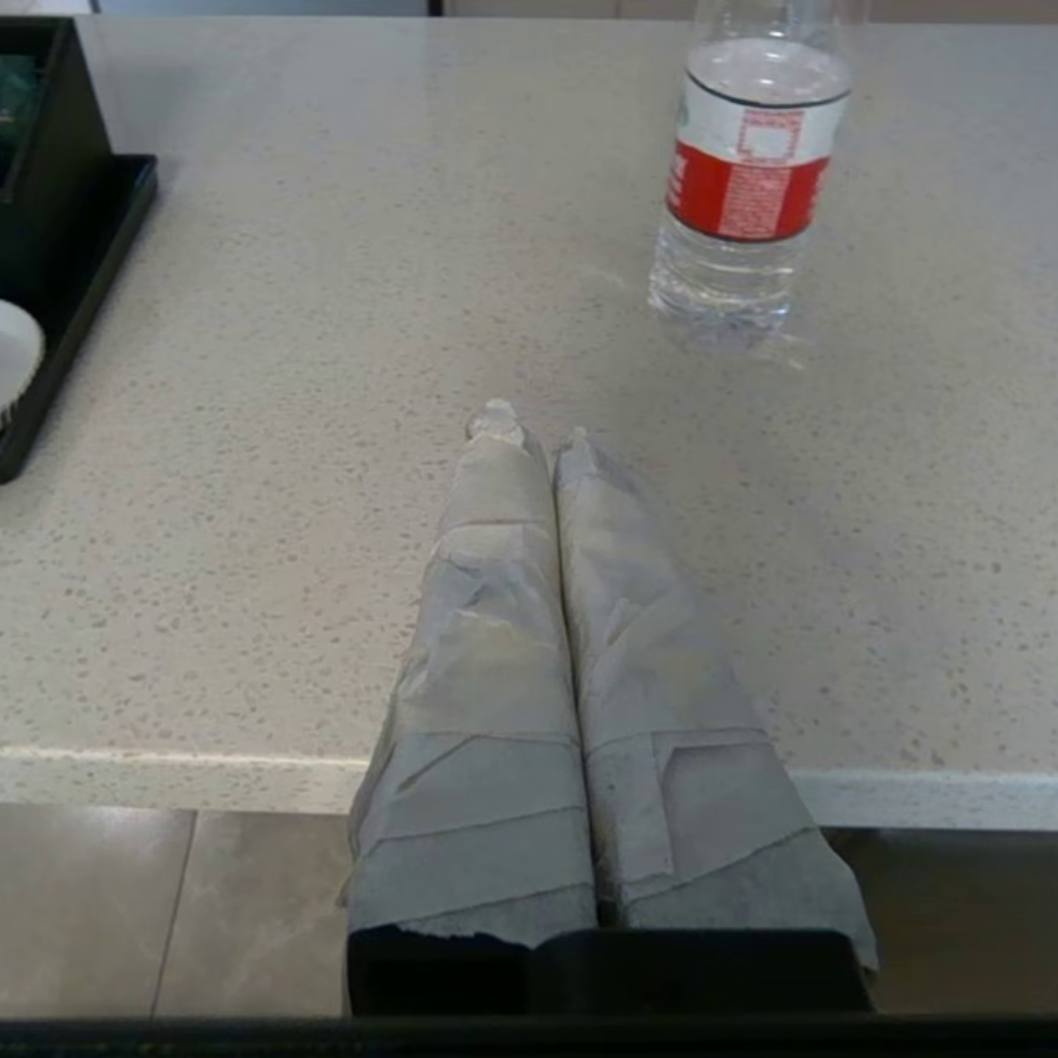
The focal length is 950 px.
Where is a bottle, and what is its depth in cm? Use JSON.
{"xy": [766, 68], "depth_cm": 36.1}
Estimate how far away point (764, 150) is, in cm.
38.1
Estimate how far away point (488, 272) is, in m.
0.480
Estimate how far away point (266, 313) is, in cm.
46.0
